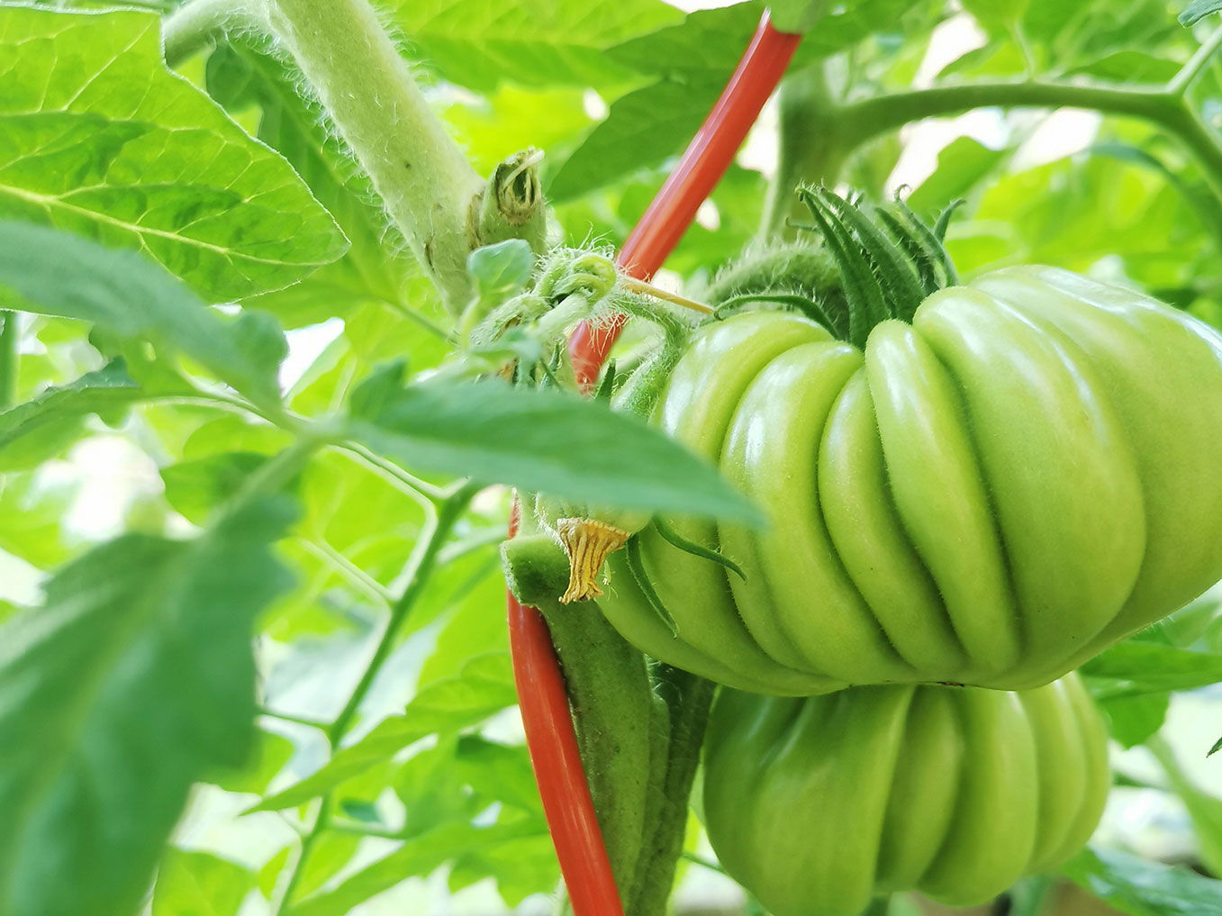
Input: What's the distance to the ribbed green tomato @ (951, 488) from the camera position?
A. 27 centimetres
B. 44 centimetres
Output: A
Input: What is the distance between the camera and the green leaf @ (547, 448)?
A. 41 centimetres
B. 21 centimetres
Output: B
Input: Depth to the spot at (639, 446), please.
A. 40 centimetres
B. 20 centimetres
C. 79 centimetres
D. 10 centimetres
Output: B
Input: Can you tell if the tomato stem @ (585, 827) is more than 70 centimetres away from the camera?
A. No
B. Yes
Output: A
